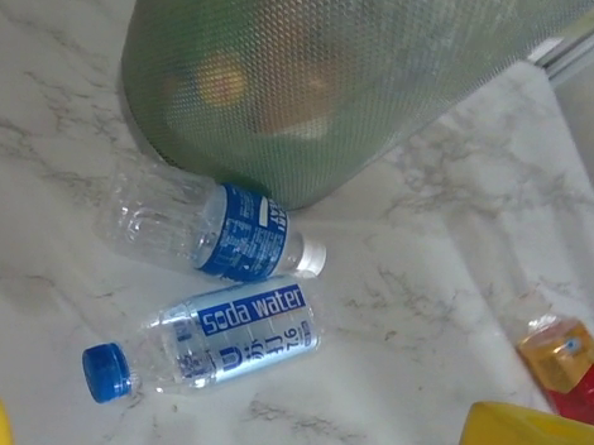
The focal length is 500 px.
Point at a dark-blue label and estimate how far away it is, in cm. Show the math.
Location: (248, 250)
Opposite edges: (221, 229), (283, 246)
Size in pixels = √((283 − 221)² + (246 − 229)²) = 64 px
Actual size ≈ 4.4 cm
Depth = focal length × actual size / size in pixels = 500 × 4.4 / 64 = 34.4 cm
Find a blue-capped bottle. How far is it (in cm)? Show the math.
Location: (216, 336)
Opposite edges: (88, 381), (316, 302)
Size in pixels = √((316 − 88)² + (381 − 302)²) = 241 px
Actual size ≈ 15.2 cm
Depth = focal length × actual size / size in pixels = 500 × 15.2 / 241 = 31.5 cm
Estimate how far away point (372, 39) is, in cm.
23.5
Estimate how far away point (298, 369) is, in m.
0.37
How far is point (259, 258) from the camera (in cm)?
32.9
